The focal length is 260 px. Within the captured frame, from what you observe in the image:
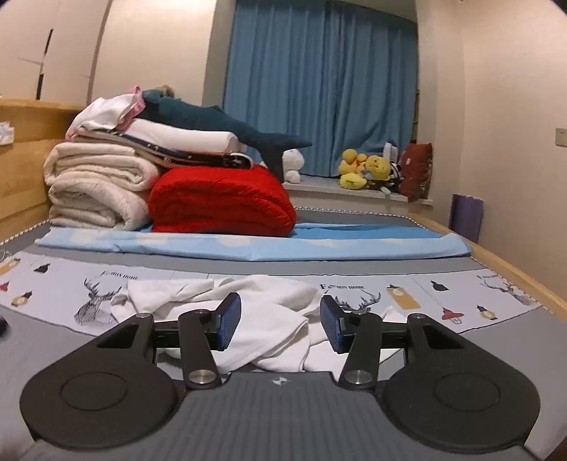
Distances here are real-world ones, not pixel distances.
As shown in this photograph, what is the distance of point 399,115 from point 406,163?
74.8cm

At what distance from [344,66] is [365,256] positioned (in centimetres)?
186.2

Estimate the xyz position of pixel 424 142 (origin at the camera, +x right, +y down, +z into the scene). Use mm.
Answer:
(993, -667, 1558)

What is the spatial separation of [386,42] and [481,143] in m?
1.363

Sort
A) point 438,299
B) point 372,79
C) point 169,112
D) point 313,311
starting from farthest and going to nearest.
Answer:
point 372,79 > point 169,112 > point 438,299 > point 313,311

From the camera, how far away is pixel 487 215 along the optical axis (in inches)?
48.13

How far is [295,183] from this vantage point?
1.524 meters

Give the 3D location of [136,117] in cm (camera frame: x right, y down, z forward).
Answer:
(-66.6, -55.9, 100.4)

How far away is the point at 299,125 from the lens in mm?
2038

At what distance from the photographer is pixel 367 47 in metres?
1.816

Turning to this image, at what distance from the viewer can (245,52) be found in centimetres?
178.6

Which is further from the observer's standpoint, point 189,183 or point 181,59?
point 181,59

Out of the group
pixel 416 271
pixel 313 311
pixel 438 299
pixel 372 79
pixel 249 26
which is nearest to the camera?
pixel 313 311

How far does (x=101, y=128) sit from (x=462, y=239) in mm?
1703

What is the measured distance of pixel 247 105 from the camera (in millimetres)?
1945

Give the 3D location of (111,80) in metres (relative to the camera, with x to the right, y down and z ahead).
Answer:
(-1.078, -1.010, 1.206)

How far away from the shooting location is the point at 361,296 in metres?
0.652

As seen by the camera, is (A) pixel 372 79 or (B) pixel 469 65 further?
(A) pixel 372 79

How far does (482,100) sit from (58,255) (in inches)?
90.55

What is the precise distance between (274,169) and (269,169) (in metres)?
0.021

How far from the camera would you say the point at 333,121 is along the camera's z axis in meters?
2.033

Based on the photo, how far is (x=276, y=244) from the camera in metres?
0.919

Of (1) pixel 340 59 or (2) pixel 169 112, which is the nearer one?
(2) pixel 169 112
